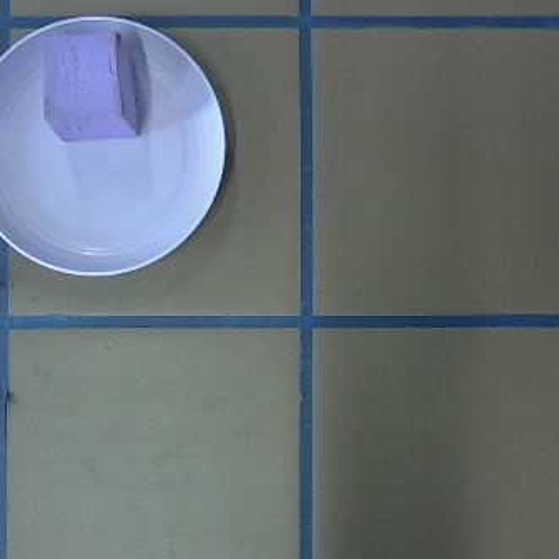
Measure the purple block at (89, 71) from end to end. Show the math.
True span ≈ 7.5 cm
Endpoints: (87, 32), (93, 138)
Apparent span = √((93 − 87)² + (138 − 32)²) = 106 px
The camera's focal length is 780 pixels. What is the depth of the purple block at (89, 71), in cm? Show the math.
Distance from the camera = focal length × true span ÷ apparent span = 780 × 7.5 ÷ 106 = 55.2 cm
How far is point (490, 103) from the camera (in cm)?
62.2
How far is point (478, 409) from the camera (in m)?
0.617
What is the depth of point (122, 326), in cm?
61.9
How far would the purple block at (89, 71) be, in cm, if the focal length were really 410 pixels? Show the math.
Distance from the camera = focal length × true span ÷ apparent span = 410 × 7.5 ÷ 106 = 29.0 cm
